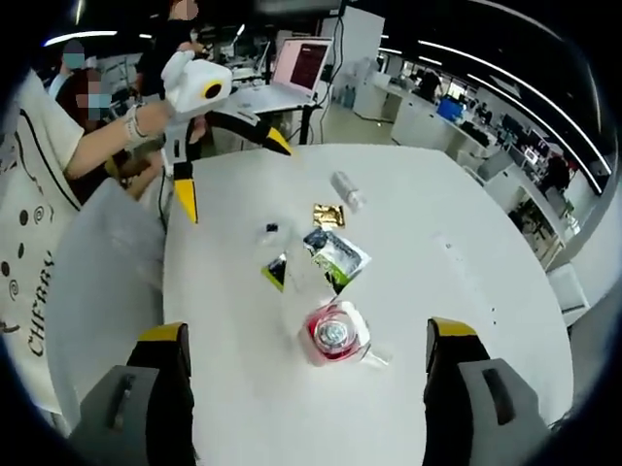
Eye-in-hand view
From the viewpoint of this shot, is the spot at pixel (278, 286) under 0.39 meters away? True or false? true
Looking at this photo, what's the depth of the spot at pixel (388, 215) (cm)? The camera is 45.4 centimeters from the spot at pixel (388, 215).
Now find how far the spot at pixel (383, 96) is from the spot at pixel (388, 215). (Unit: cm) ~351.5 centimeters
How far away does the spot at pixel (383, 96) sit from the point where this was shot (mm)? The spot at pixel (383, 96) sits about 2812 millimeters away.
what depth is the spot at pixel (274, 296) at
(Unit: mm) The camera is 301 millimeters from the spot at pixel (274, 296).
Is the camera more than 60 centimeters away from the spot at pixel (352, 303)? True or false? false
